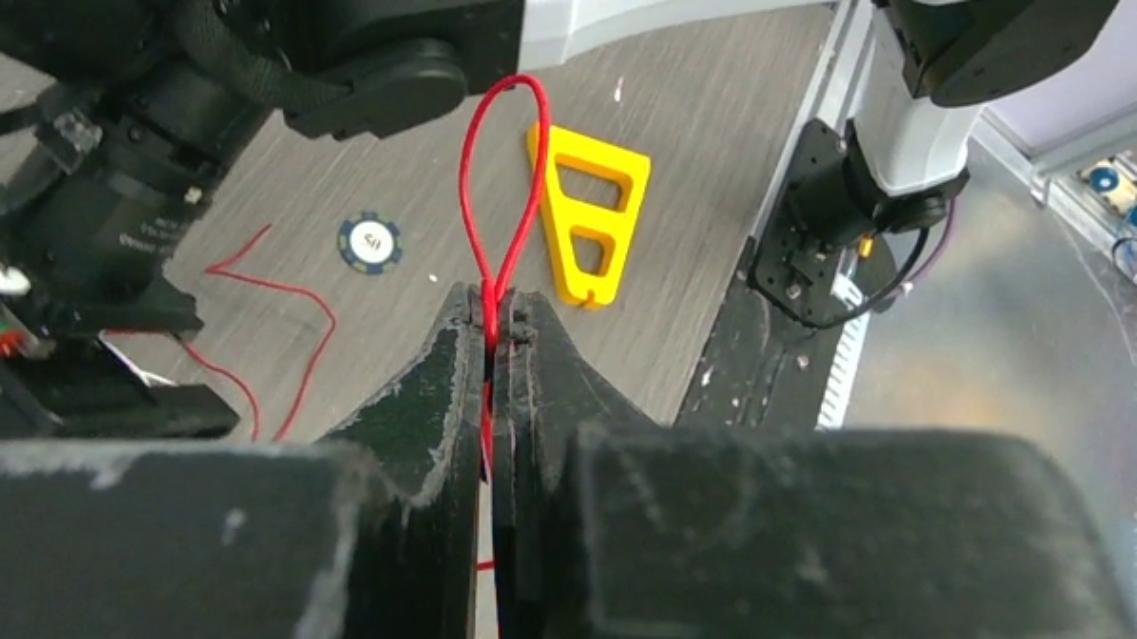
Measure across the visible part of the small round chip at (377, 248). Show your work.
Physical size ≈ 4.0 cm
Opposite edges: (340, 228), (399, 260)
Apparent size = √((399 − 340)² + (260 − 228)²) = 67 px
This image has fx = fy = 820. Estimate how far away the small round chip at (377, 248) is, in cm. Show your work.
Depth = focal length × physical size ÷ apparent size = 820 × 4.0 ÷ 67 = 49.0 cm
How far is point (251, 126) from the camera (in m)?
0.280
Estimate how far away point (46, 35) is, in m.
0.211
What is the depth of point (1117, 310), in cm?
85.5
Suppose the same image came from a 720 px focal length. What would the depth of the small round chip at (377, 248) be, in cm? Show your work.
Depth = focal length × physical size ÷ apparent size = 720 × 4.0 ÷ 67 = 43.0 cm
